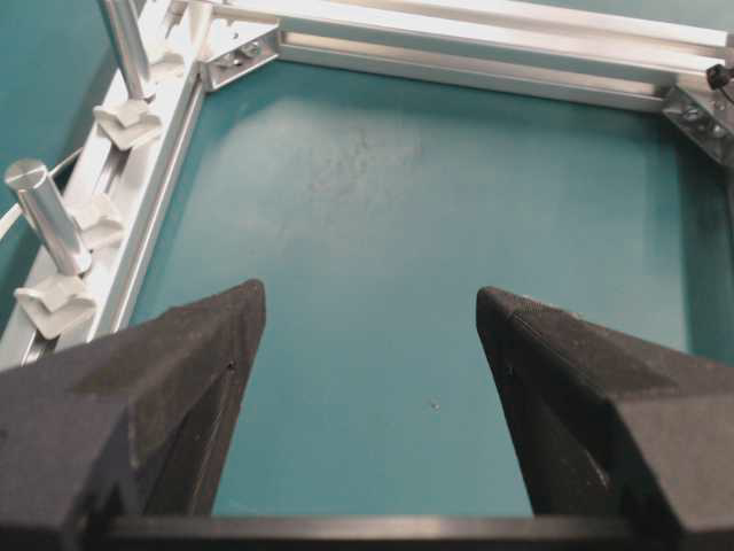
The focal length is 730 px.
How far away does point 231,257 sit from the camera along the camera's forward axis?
292 mm

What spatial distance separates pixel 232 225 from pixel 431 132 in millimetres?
100

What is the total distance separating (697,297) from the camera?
29.6cm

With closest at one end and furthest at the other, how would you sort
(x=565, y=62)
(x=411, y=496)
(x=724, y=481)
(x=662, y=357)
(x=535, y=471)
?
(x=724, y=481)
(x=662, y=357)
(x=535, y=471)
(x=411, y=496)
(x=565, y=62)

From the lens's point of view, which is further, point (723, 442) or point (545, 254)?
point (545, 254)

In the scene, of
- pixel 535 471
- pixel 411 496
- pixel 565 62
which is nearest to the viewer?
pixel 535 471

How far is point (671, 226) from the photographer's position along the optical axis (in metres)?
0.312

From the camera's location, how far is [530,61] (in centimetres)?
32.9

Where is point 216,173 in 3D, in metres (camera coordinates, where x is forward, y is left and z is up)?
(0.312, 0.059, 0.041)

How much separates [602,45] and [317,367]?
0.192 metres

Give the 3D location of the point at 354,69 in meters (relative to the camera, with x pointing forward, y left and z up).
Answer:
(0.344, 0.000, 0.095)

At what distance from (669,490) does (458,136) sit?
271mm

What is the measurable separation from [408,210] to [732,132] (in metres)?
0.141

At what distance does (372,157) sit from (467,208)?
4.8cm

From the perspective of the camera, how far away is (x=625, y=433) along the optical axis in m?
0.087

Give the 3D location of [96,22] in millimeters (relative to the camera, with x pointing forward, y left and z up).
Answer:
(352, 124, 120)

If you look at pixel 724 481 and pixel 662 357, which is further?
pixel 662 357

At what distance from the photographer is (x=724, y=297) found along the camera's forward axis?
11.68 inches

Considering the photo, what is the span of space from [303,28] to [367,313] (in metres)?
0.136

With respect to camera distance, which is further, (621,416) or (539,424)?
(539,424)

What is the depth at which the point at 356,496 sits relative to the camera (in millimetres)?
249

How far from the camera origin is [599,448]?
94 mm

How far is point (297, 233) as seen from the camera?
300mm
